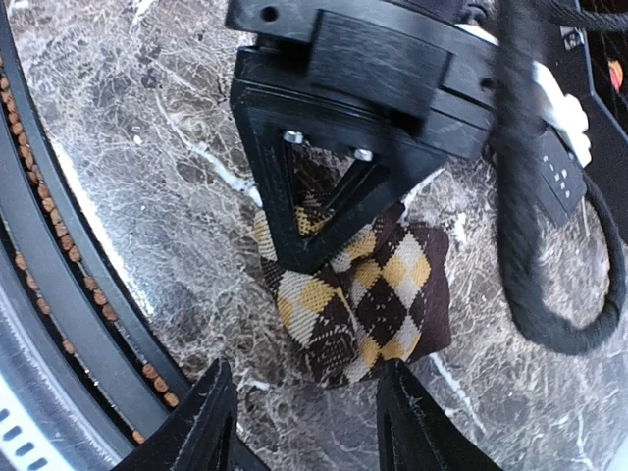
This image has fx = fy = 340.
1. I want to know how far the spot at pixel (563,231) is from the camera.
22.2cm
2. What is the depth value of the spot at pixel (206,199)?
15.4cm
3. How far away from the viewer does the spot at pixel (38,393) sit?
11.7cm
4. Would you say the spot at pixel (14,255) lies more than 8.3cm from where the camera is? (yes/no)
yes
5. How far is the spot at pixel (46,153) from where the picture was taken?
13.3cm
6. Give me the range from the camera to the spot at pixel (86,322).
13.3cm
